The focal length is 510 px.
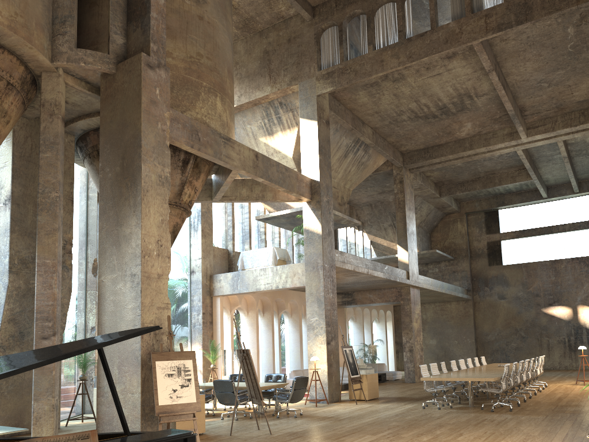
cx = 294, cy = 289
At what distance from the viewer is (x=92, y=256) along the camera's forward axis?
1360 centimetres

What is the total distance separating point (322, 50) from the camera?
15047 mm

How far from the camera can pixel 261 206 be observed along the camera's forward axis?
19.8 m

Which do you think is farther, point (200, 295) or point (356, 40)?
point (356, 40)

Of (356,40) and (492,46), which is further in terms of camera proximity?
(356,40)

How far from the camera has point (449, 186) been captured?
82.7ft

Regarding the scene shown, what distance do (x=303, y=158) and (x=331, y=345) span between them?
548 centimetres

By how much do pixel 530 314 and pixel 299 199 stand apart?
17.6 m

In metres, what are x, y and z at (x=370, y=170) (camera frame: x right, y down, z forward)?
(3.08, -4.85, 20.56)

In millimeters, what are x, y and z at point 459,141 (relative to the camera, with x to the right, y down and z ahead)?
(6428, -5731, 19649)

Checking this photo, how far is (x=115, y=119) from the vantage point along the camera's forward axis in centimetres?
861

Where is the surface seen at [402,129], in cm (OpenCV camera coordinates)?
(396, -586, 1857)

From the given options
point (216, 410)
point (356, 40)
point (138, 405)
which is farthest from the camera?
point (356, 40)

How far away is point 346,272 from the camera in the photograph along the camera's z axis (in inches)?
631

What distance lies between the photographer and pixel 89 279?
44.4ft

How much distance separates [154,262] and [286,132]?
31.8 ft

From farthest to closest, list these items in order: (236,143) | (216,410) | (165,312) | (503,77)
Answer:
(503,77) → (216,410) → (236,143) → (165,312)

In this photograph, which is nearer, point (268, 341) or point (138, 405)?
point (138, 405)

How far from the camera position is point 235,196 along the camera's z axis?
14245 mm

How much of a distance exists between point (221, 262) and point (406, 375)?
860cm

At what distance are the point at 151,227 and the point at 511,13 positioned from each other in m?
9.89

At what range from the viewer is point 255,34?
16.2 m

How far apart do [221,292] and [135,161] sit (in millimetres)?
8642
